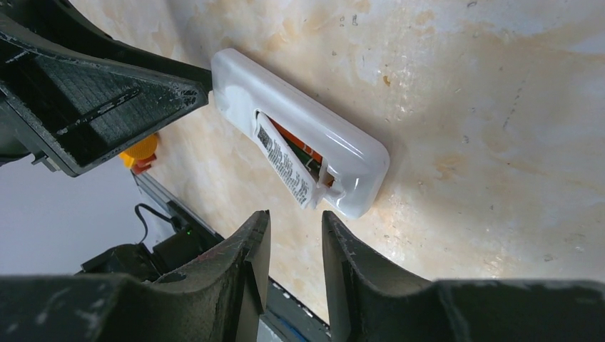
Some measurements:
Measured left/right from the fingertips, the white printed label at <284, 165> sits 0.006 m to the left.
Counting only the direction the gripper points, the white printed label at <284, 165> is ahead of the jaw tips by 0.031 m.
